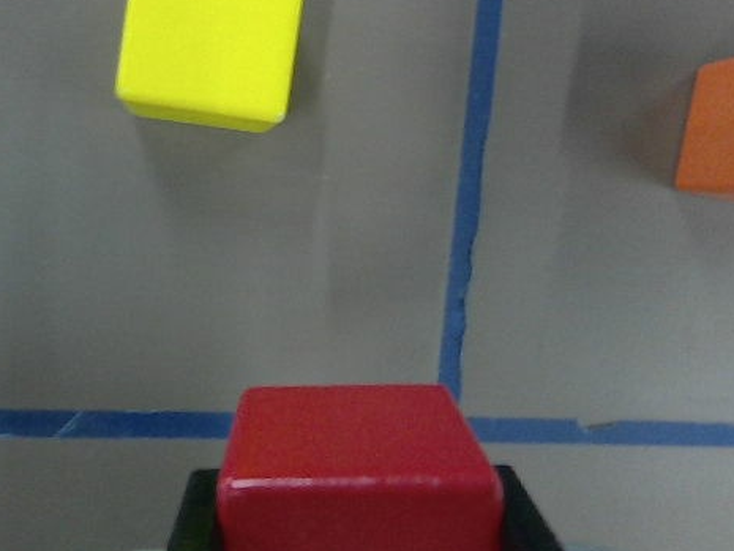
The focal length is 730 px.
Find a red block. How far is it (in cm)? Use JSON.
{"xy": [357, 494], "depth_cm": 12.9}
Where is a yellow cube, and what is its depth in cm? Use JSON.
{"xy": [210, 26], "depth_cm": 21.1}
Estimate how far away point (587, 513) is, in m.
0.29
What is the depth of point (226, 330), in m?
0.27
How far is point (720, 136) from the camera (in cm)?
26.4
